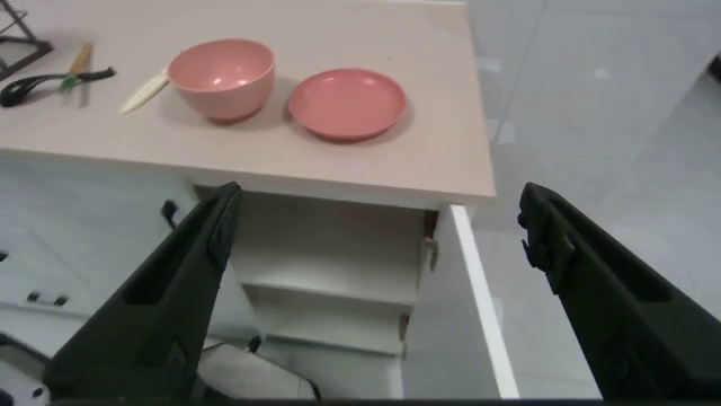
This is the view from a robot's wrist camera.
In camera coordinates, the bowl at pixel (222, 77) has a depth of 0.55 m.
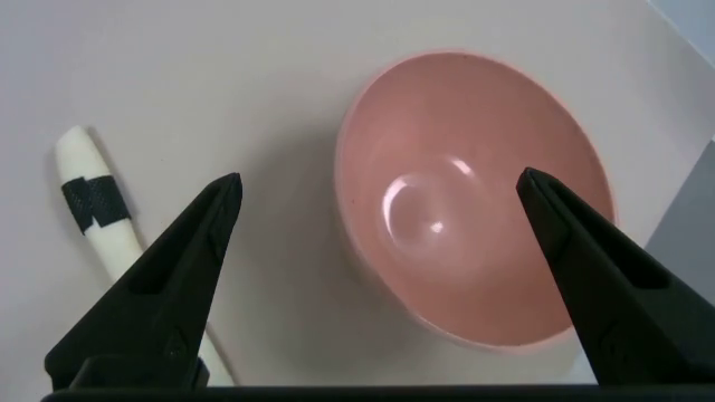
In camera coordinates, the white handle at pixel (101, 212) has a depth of 0.18 m.
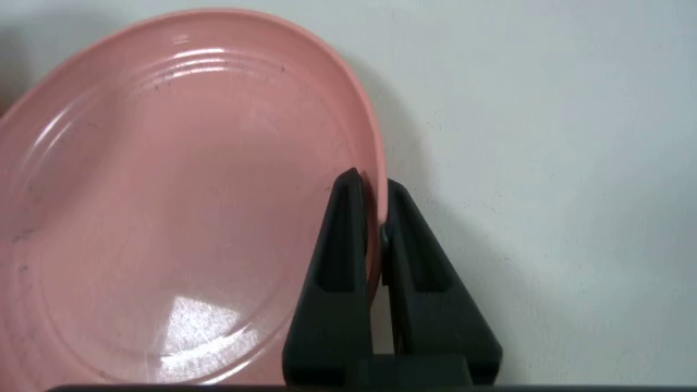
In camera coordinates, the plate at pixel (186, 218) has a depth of 0.15 m.
